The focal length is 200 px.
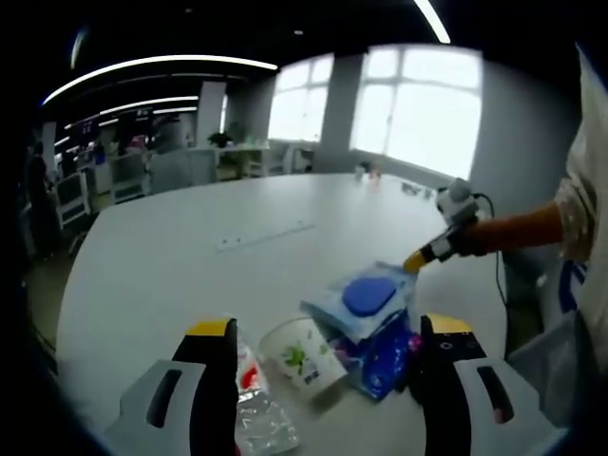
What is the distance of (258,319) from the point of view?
0.875 feet

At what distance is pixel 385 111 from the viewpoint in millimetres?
2275

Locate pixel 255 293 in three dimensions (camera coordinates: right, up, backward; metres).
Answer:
(-0.113, -0.097, -0.313)

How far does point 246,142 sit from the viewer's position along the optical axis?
10.585 feet

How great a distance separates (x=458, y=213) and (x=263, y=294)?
1.180 feet

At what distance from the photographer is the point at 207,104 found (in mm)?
3863

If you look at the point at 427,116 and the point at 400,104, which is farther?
the point at 400,104

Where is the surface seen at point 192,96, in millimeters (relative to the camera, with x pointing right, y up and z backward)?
(-3691, 3894, -3797)

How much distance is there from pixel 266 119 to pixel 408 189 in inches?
157.11

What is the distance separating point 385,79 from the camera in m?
2.093

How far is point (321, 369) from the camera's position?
163 millimetres

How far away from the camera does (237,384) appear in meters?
0.131

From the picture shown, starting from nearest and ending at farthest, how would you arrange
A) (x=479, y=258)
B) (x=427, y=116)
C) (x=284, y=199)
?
1. (x=479, y=258)
2. (x=284, y=199)
3. (x=427, y=116)

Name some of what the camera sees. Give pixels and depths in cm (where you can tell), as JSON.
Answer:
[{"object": "dark blue packet", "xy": [386, 359], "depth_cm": 21.6}, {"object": "wipes pack", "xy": [367, 300], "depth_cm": 28.8}, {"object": "paper cup", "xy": [304, 356], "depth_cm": 17.1}, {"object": "clear plastic bottle", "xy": [258, 410]}]

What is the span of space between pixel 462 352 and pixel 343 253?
407 millimetres

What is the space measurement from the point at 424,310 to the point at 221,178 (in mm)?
4516

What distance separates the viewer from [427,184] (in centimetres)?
217.3

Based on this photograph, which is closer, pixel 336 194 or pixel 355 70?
pixel 336 194
